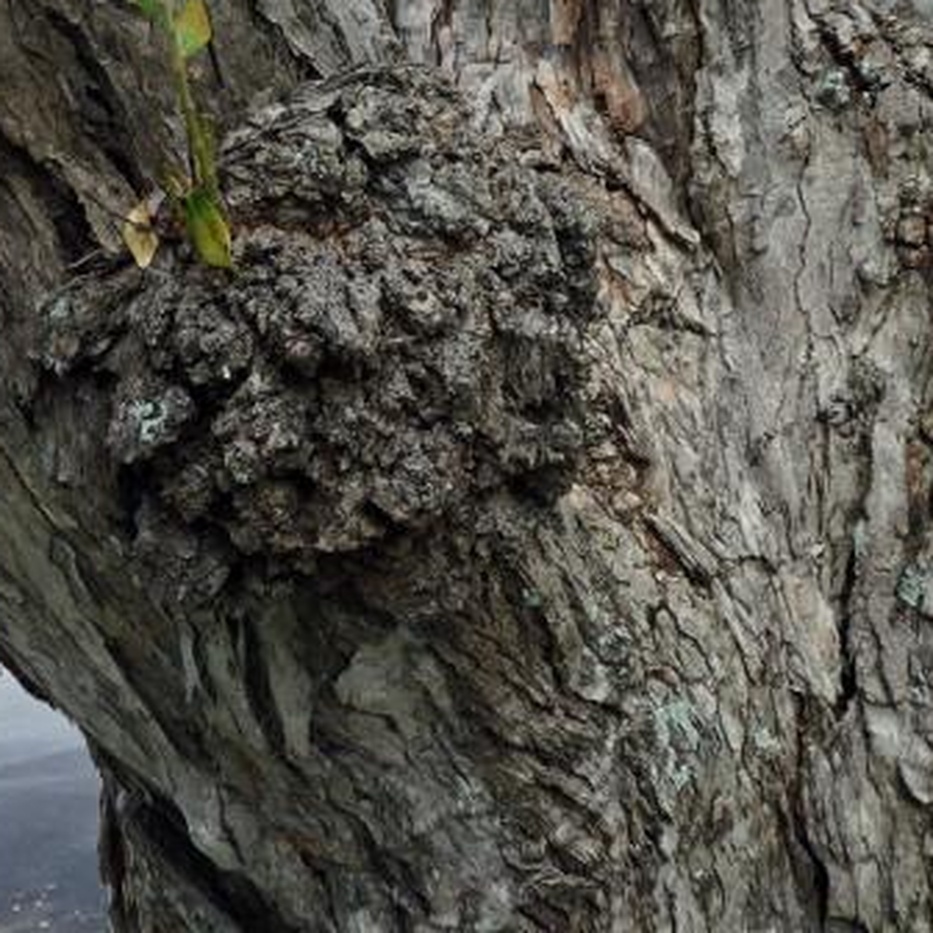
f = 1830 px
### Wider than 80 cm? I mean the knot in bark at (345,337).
nope

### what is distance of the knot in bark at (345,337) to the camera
The distance between the lens and the knot in bark at (345,337) is 1093 mm.

